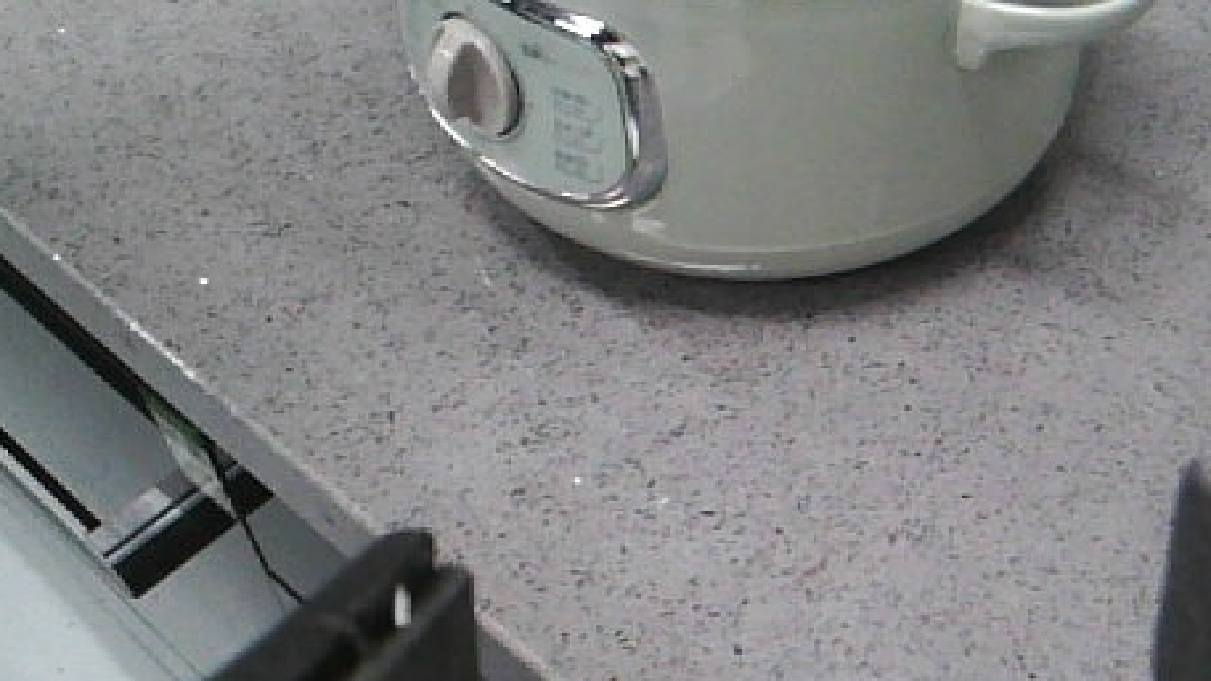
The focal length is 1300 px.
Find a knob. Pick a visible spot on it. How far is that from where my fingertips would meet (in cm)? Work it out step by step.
Where the fingertips would meet: at (818, 613), depth ~ 11.7 cm
Knob: at (470, 86), depth ~ 40.4 cm
Ahead = object depth - fingertip depth = 40.4 - 11.7 = 28.7 cm
Right of the fingertips ~ -10.0 cm
Down from the fingertips ~ -8.4 cm
Distance = sqrt(ahead**2 + right**2 + down**2) = sqrt(28.7**2 + (-10.0)**2 + (-8.4)**2) = 31.5 cm
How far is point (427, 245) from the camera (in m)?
0.475
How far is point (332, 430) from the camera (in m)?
0.414
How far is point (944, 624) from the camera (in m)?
0.369
